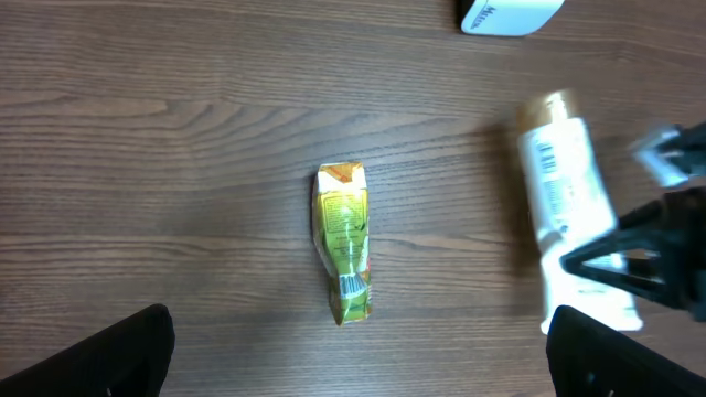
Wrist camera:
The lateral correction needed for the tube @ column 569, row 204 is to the right.
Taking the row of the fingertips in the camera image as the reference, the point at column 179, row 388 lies below it.
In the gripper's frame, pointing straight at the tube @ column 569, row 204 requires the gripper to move down.
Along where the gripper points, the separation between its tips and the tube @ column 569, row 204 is 19.3 centimeters.
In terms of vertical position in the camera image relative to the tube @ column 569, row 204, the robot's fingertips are further down.
